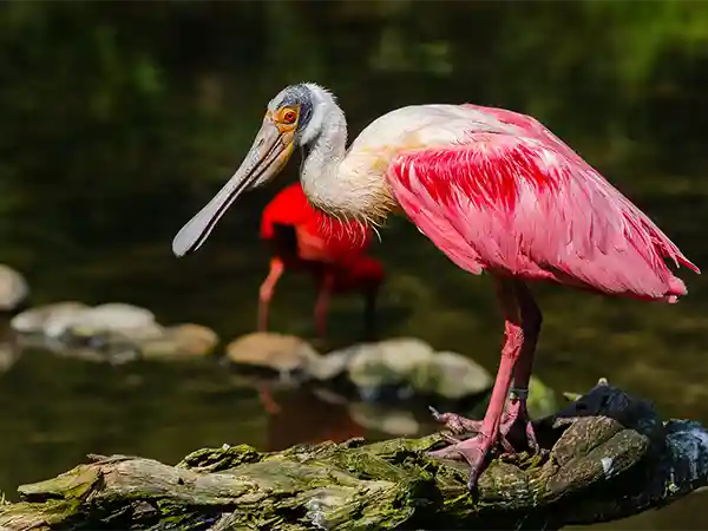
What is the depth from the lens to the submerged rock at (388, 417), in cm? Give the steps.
Edges: (349, 413), (420, 427)
Real size parallel to the image plane ~ 34.9 cm
Apparent size = sqrt((420 - 349)**2 + (427 - 413)**2) = 72 px
Focal length ~ 2800 px
Distance from the camera = focal length * real size / apparent size = 2800 * 34.9 / 72 = 1357.2 cm
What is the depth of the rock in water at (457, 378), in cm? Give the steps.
Edges: (419, 367), (491, 386)
Real size parallel to the image plane ~ 36.7 cm
Apparent size = sqrt((491 - 419)**2 + (386 - 367)**2) = 74 px
Distance from the camera = focal length * real size / apparent size = 2800 * 36.7 / 74 = 1388.6 cm
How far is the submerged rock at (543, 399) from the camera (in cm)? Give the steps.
Edges: (535, 375), (535, 418)
Real size parallel to the image plane ~ 19.6 cm
Apparent size = 418 - 375 = 43 px
Distance from the camera = focal length * real size / apparent size = 2800 * 19.6 / 43 = 1276.3 cm
